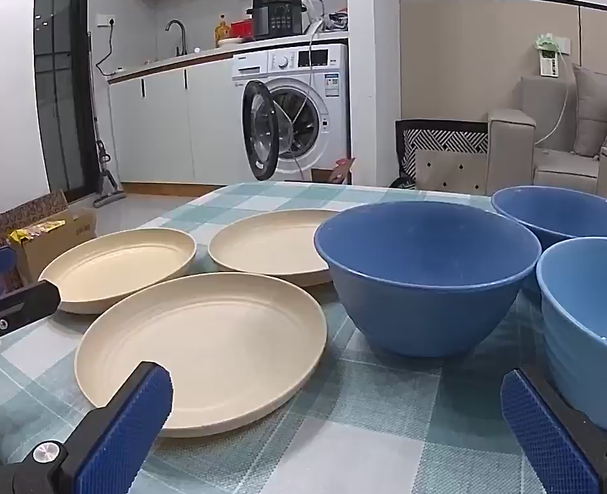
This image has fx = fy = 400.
Query: Not the pixel distance, the real one: how far is point (42, 134) from point (218, 164)? Answer in a sentence.
Result: They're about 1.26 meters apart.
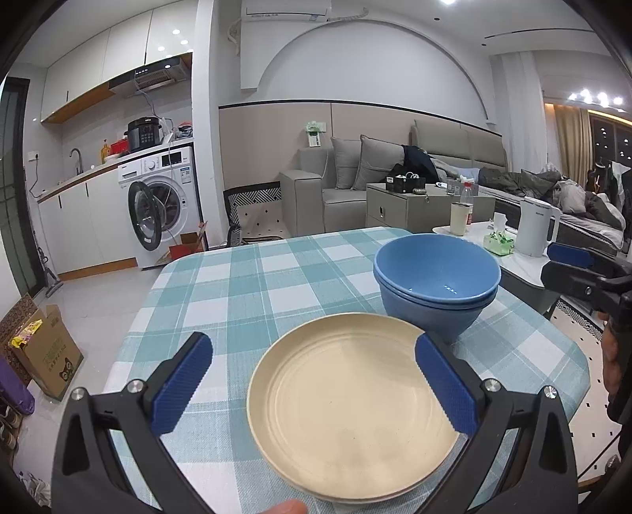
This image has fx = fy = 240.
Query: Not the pixel distance, the real one: how far is point (460, 105) from point (264, 143)? Answer in a sentence.
Result: They're about 2.51 meters apart.
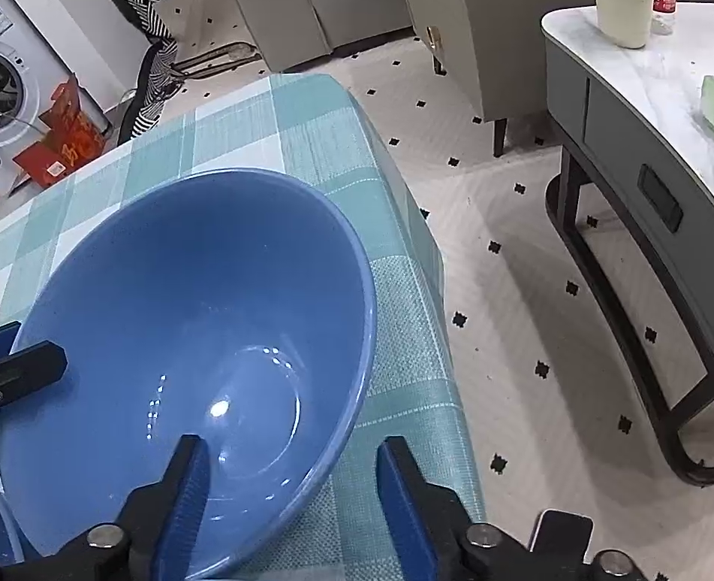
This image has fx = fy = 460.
Query: Not the pixel distance, the real one: how far is point (460, 99) from point (538, 420)? Answer in a sentence.
Result: They're about 0.75 meters apart.
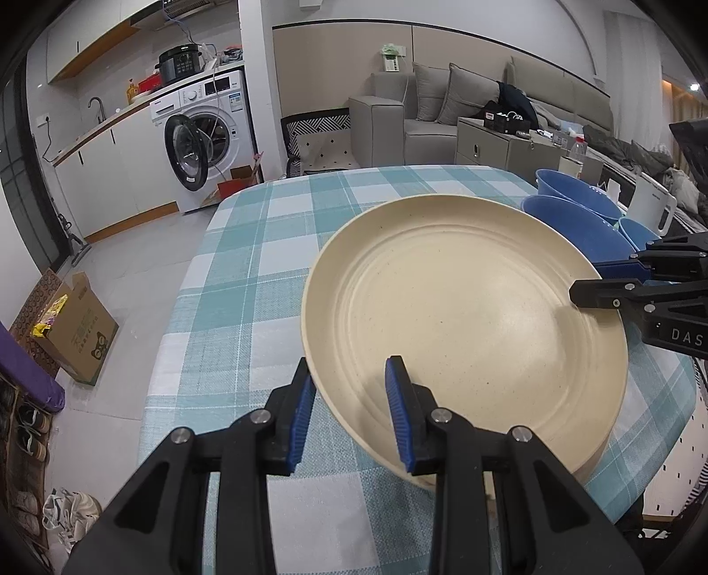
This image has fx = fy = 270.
Query: Not the pixel distance, the real one: how far is point (251, 120) from point (362, 113)? Answer in a sentence.
Result: They're about 0.66 meters apart.
